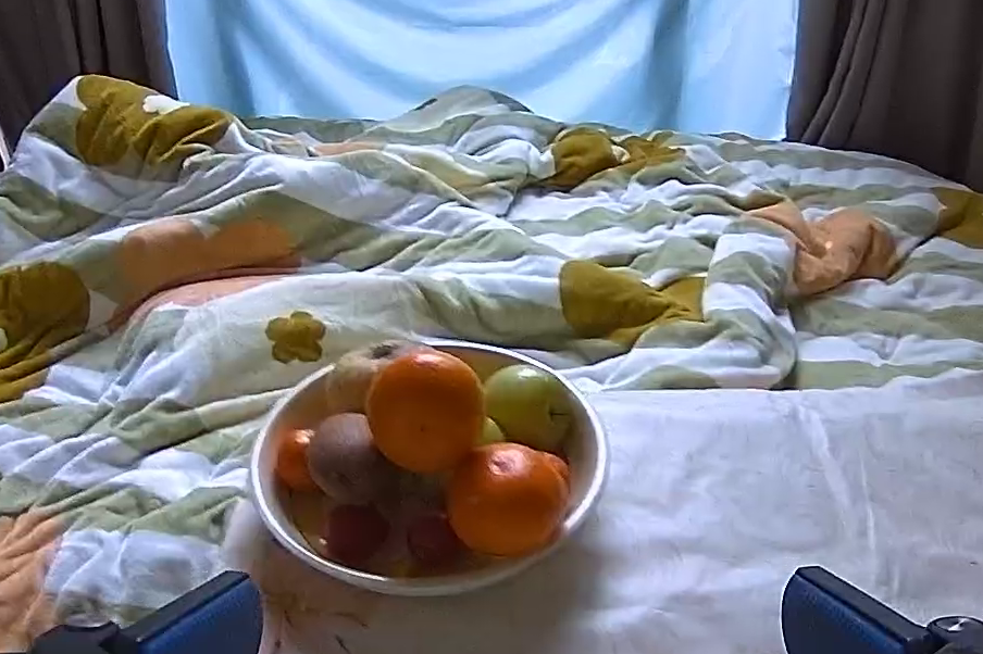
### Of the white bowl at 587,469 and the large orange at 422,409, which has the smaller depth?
large orange

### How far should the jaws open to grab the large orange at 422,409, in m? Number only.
0.056

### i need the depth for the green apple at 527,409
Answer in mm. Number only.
444

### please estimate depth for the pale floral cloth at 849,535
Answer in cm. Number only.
42.8

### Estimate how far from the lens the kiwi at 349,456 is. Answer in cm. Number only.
38.5

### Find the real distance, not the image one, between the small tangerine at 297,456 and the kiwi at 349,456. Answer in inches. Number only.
2.3

